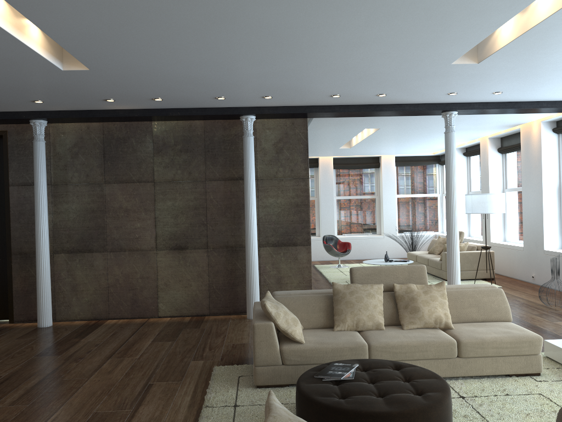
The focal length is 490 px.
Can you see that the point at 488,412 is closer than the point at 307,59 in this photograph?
Yes

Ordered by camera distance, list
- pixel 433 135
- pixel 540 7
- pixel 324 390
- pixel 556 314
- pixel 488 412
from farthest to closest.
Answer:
pixel 433 135, pixel 556 314, pixel 540 7, pixel 488 412, pixel 324 390

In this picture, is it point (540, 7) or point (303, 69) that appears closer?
point (540, 7)

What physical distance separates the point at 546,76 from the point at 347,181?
9.00 metres

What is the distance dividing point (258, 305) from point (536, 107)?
502 cm

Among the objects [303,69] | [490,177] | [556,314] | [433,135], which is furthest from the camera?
[490,177]

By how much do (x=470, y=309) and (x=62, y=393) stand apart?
388cm

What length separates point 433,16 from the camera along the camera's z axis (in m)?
3.71

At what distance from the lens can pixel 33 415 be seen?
3832mm

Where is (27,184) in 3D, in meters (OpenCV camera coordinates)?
(-3.69, -0.38, 7.10)

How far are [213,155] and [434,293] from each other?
12.7 ft

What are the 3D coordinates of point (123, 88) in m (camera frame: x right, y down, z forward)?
(-1.80, -1.41, 5.58)

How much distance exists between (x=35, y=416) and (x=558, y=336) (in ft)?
17.9

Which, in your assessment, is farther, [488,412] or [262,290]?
[262,290]

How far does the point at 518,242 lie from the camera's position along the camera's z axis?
1033 centimetres

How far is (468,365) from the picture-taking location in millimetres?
4270

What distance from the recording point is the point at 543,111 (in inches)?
284

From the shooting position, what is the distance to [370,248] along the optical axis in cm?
1417

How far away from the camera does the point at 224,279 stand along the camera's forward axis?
284 inches

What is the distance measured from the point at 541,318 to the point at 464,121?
145 inches

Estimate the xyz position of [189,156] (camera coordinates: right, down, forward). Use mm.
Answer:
(-1358, -799, 7192)

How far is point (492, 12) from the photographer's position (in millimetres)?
3659

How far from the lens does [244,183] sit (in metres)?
6.99
